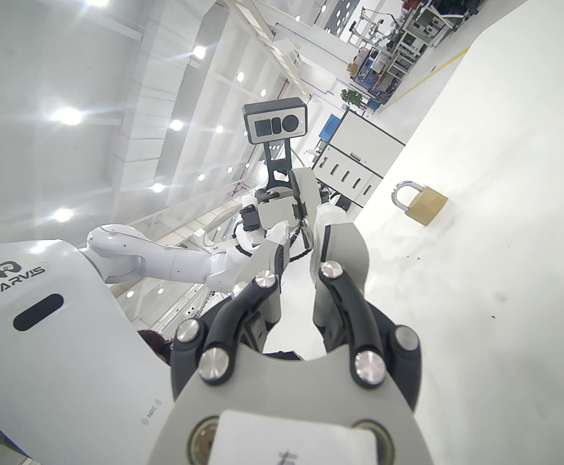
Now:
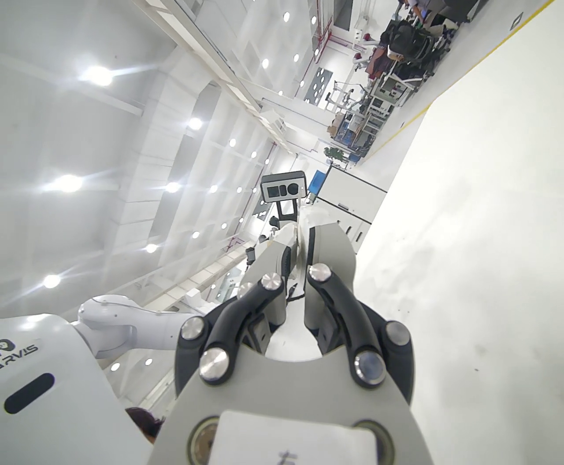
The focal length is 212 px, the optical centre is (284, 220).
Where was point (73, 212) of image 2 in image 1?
[77, 148]
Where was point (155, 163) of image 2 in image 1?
[157, 97]
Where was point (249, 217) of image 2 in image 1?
[256, 163]
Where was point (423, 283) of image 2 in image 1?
[444, 233]
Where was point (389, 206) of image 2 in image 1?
[413, 154]
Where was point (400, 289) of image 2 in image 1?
[416, 238]
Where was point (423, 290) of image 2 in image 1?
[442, 239]
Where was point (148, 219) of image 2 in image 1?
[153, 159]
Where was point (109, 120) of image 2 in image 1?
[106, 45]
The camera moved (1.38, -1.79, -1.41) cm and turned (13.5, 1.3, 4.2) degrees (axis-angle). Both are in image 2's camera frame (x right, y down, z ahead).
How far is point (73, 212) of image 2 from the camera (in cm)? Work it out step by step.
Match in image 1: (77, 148)
Lens distortion: too large to triangulate
Depth ≈ 263.6 cm
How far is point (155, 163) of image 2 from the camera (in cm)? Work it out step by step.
Match in image 1: (157, 97)
Lens distortion: too large to triangulate
Depth ≈ 327.9 cm
